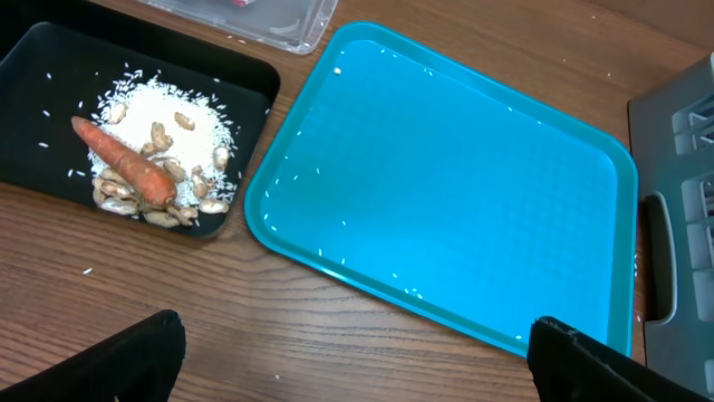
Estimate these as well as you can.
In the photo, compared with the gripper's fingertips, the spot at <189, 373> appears lower.
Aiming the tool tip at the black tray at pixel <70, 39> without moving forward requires 289 mm left and 60 mm up.
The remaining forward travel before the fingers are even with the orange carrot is 203 mm.
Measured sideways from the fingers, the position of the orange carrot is 172 mm left.
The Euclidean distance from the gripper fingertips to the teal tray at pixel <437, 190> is 314 mm.
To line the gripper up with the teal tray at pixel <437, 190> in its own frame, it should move 86 mm right and 89 mm down.
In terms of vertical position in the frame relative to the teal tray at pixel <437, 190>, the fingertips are further down.
